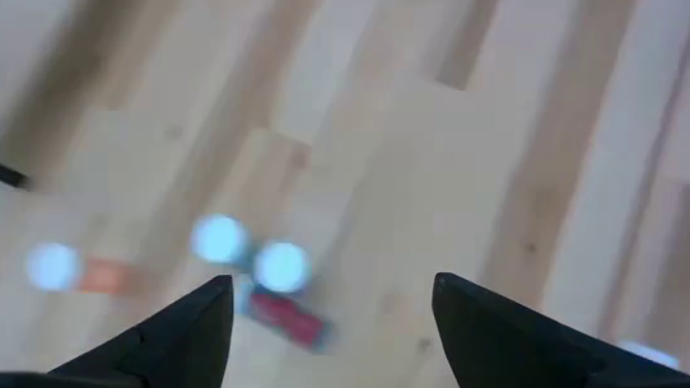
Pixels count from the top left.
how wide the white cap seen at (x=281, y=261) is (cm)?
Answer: About 2.9 centimetres.
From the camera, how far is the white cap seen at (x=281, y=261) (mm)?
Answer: About 217 millimetres.
